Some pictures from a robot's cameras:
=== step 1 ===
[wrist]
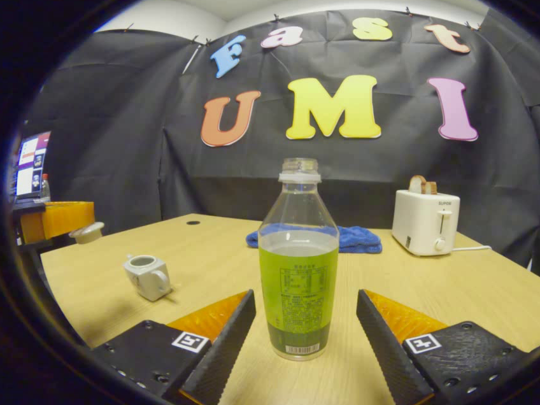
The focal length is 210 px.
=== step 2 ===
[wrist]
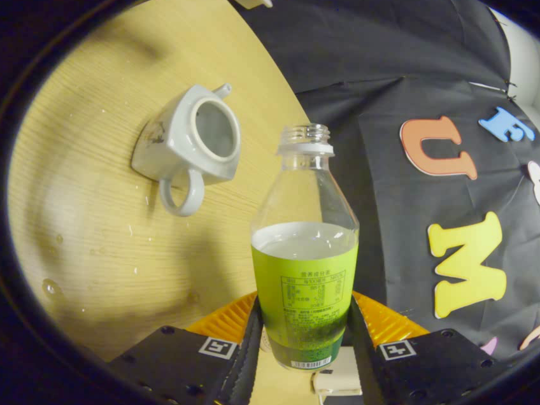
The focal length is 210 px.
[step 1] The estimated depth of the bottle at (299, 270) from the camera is 128 mm.
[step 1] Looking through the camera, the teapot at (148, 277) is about 234 mm away.
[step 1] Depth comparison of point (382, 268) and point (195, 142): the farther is point (195, 142).
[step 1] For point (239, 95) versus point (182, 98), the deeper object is point (182, 98).
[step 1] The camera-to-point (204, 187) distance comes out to 944 mm.
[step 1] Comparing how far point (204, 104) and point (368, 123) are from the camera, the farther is point (204, 104).
